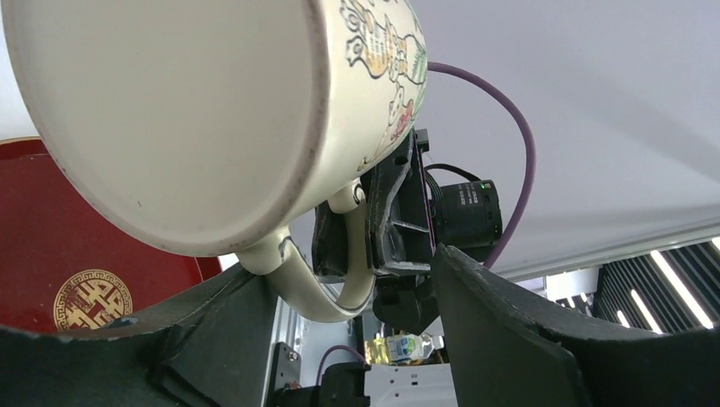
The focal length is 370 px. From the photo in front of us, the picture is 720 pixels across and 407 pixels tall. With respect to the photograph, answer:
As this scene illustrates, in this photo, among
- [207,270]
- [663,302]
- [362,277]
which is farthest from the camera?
[663,302]

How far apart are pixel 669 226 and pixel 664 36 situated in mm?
383

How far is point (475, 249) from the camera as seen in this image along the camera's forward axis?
12.99 inches

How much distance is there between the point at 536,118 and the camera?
0.541 meters

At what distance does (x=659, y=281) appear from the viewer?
7.656 ft

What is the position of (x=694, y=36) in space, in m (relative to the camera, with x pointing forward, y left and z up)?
(0.470, -0.446, 0.236)

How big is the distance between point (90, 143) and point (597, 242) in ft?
2.635

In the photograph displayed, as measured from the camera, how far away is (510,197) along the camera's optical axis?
64.2 centimetres

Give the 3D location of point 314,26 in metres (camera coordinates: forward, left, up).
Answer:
(0.065, 0.008, 0.033)

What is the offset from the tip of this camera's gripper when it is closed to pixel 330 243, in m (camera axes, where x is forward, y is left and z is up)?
(0.011, 0.011, 0.005)

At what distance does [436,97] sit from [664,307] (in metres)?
2.646

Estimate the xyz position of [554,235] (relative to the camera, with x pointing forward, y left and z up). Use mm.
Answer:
(684, -368, -43)

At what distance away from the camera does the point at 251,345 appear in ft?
0.356

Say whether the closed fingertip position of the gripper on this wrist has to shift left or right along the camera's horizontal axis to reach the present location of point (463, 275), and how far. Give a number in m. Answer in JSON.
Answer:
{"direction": "right", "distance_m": 0.033}

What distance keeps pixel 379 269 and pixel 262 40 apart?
11.8 centimetres

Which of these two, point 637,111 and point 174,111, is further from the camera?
point 637,111

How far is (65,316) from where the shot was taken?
0.296 m

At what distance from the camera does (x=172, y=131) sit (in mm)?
82

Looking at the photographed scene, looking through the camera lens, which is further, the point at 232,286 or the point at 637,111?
the point at 637,111

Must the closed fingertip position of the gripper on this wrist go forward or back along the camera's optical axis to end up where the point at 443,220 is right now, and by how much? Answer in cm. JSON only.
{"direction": "forward", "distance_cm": 15.8}

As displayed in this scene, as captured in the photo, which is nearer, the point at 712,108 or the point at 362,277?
the point at 362,277

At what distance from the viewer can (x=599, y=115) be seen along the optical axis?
540mm

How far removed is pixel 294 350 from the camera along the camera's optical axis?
1.965 ft

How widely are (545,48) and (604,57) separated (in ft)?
0.282

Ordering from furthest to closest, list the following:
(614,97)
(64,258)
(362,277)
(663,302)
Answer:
(663,302)
(614,97)
(64,258)
(362,277)

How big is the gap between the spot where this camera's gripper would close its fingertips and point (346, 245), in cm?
1.8

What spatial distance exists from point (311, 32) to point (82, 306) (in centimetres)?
35.3
